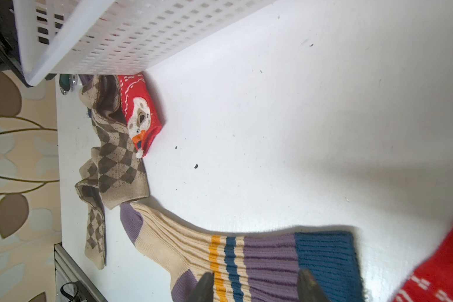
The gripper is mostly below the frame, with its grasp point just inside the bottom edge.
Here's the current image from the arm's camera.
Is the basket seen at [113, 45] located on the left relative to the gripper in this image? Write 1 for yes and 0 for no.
1
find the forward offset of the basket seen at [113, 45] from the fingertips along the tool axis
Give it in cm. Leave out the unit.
14.0
